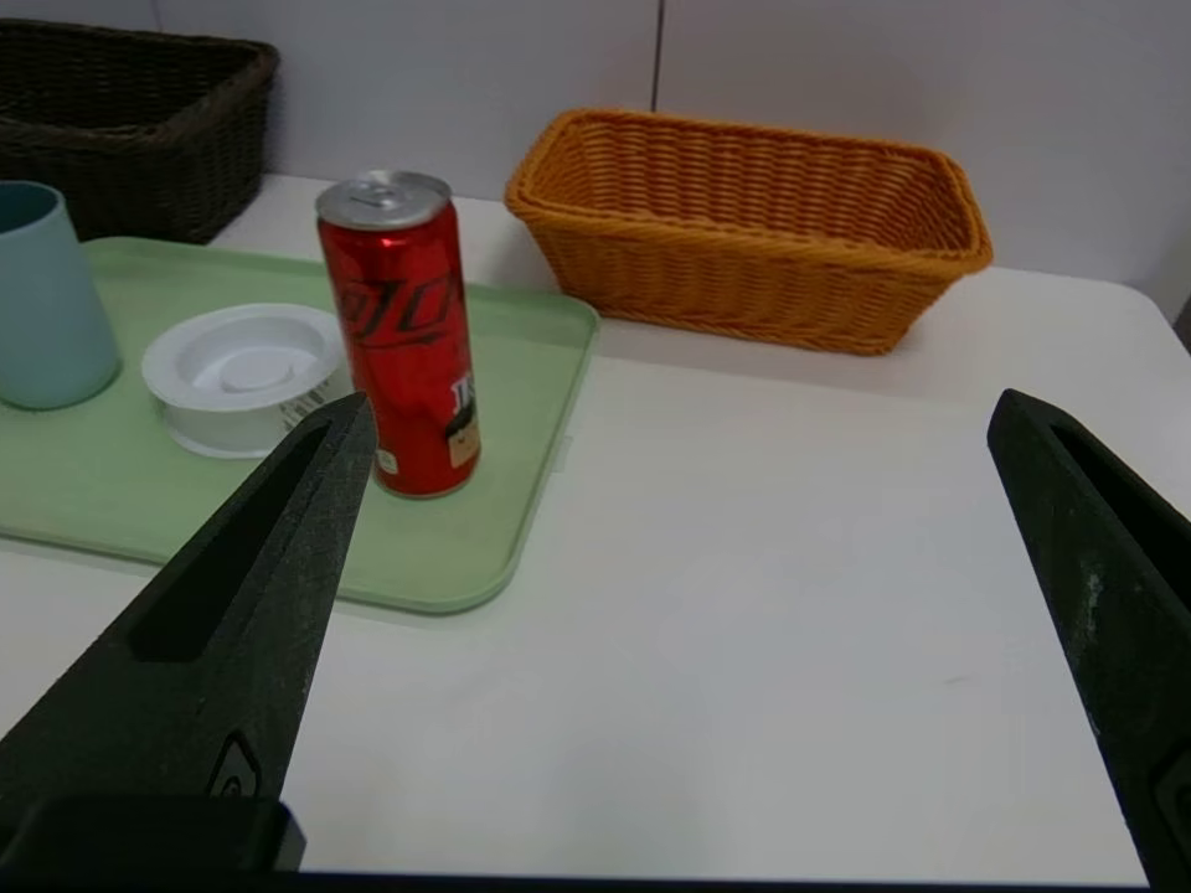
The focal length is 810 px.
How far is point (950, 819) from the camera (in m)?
0.30
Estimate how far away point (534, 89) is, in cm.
62.6
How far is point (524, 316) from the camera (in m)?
0.54
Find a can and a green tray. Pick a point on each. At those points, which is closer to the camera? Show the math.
Can: pixel (386, 212), depth ≈ 31.9 cm
Green tray: pixel (72, 475), depth ≈ 40.6 cm
Comparison: 31.9 < 40.6
Closer: can
